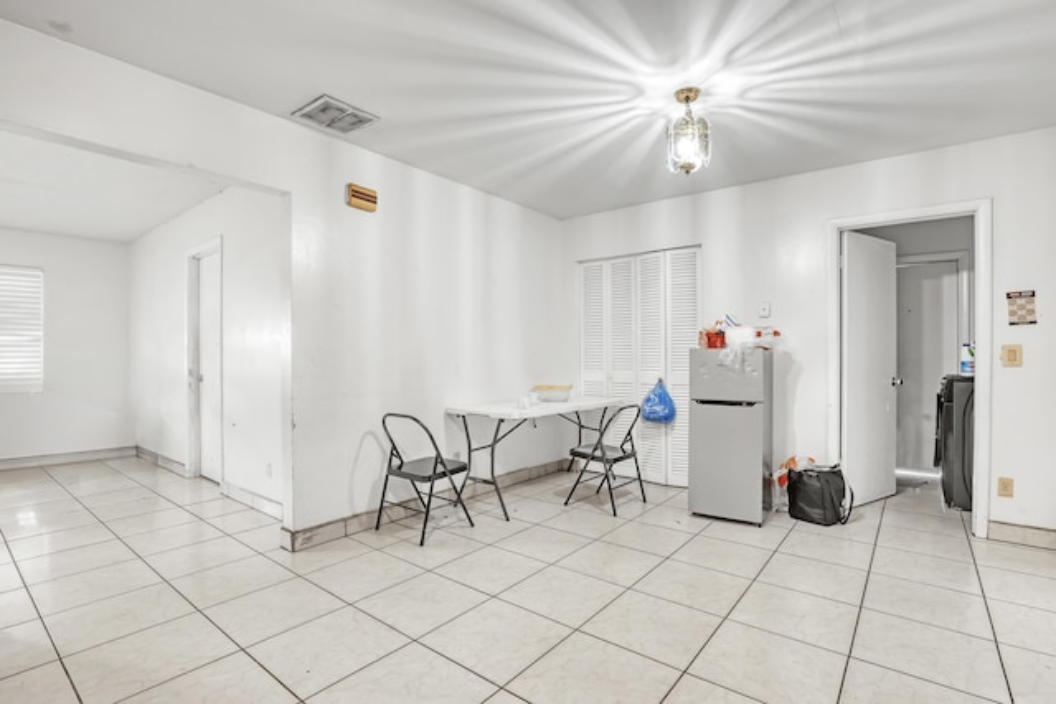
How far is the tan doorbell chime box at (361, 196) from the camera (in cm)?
351.4
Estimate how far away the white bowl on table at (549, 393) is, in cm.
452.7
